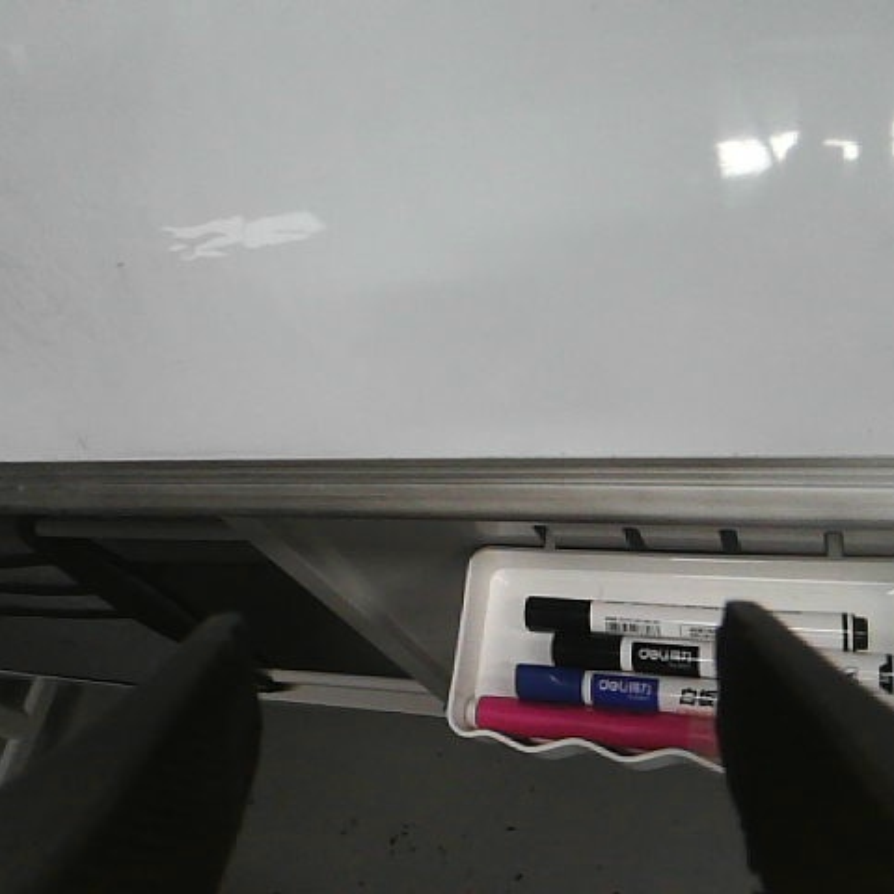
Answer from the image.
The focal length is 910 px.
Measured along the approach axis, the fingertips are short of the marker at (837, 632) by 8.6 in.
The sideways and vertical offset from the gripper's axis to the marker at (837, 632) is 5.8 in to the right and 5.4 in down.
